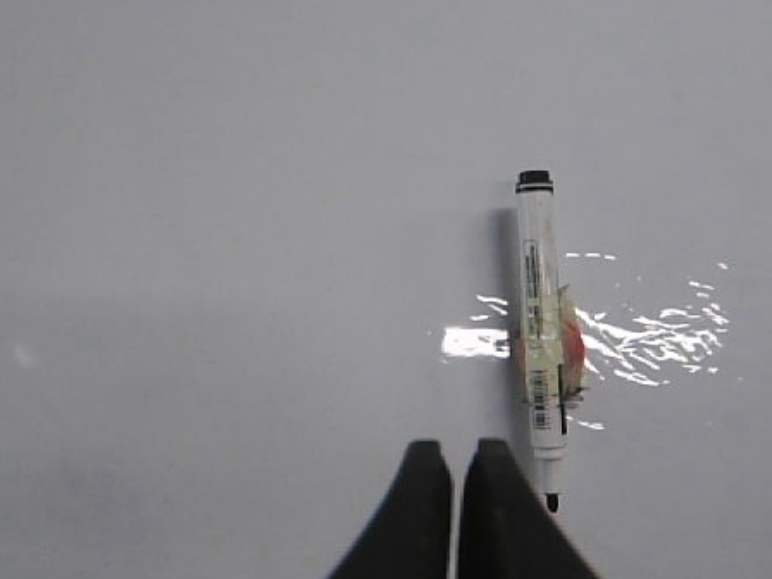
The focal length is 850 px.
* **the marker left or right of hand:** Right
* **the marker offset from the jaw tips along pointing direction:** 0.206 metres
